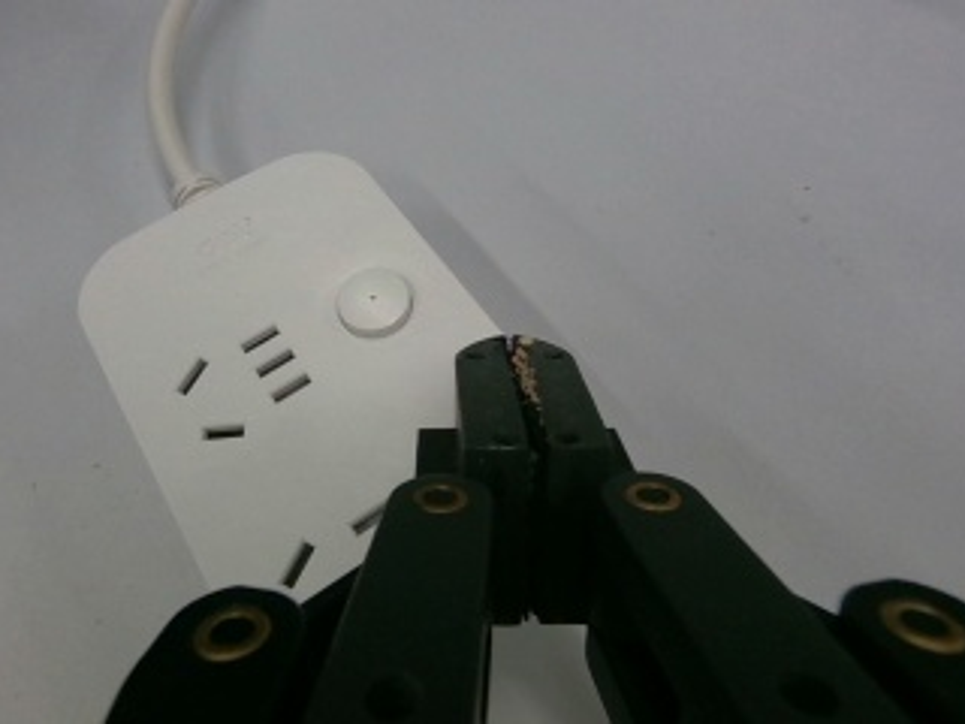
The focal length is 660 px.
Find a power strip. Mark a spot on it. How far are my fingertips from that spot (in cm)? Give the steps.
Where the fingertips would meet: at (515, 400), depth ≈ 11.2 cm
Power strip: at (278, 315), depth ≈ 12.6 cm
Forward = object depth - fingertip depth = 12.6 - 11.2 = 1.4 cm
Right of the fingertips ≈ -4.4 cm
Down from the fingertips ≈ -1.5 cm
Straight-line distance = √(forward² + right² + down²) = √(1.4² + (-4.4)² + (-1.5)²) = 4.9 cm
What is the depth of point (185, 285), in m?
0.131
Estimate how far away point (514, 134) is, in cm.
18.8
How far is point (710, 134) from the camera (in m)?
0.185
